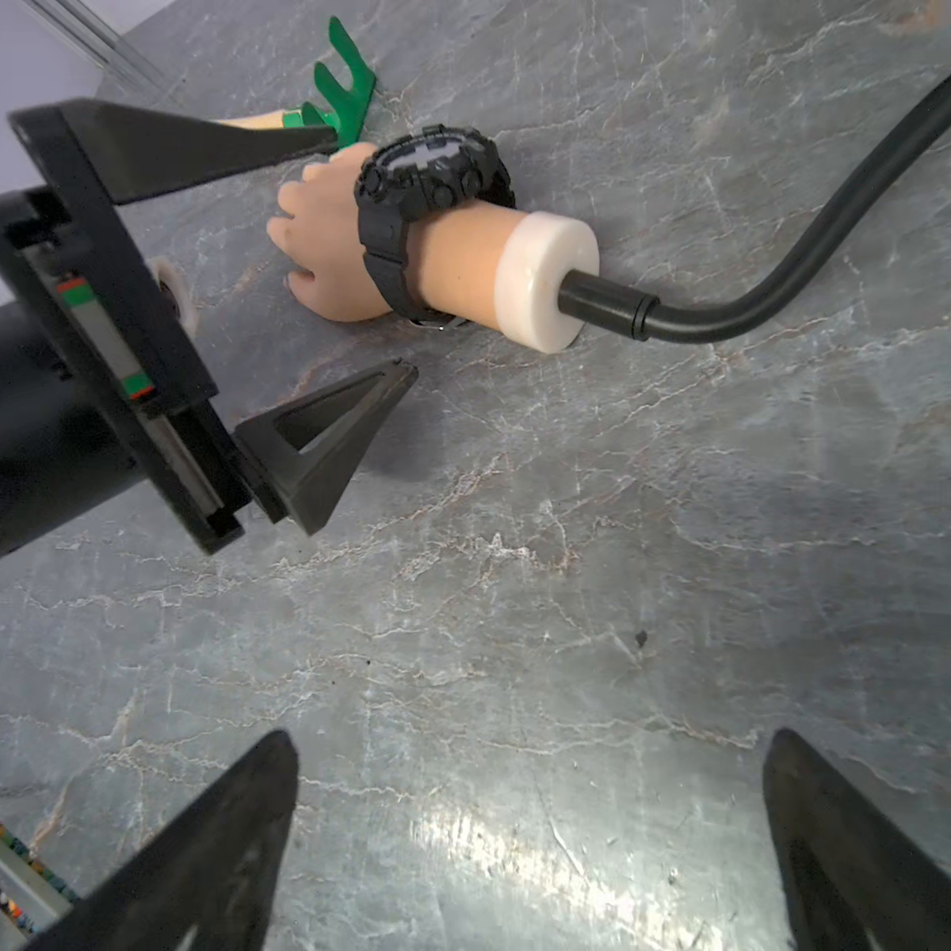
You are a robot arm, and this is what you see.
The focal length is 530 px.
> I'm aiming for the green rake @ (353, 110): left or right from here? Tell me briefly.
Left!
> What lateral and vertical jog brings the TCP onto the line toward the watch @ (430, 178)? Answer in cm. Tell me briefly.
4cm to the left and 9cm up.
> How far must I translate sideways so my jaws align with the black stalk @ (831, 222)? Answer in cm. Tell me briefly.
About 10cm to the right, I think.
> How far does the TCP still need to travel forward to reach the level of the black stalk @ (831, 222)? Answer in cm. Tell me briefly.
Around 14cm forward.
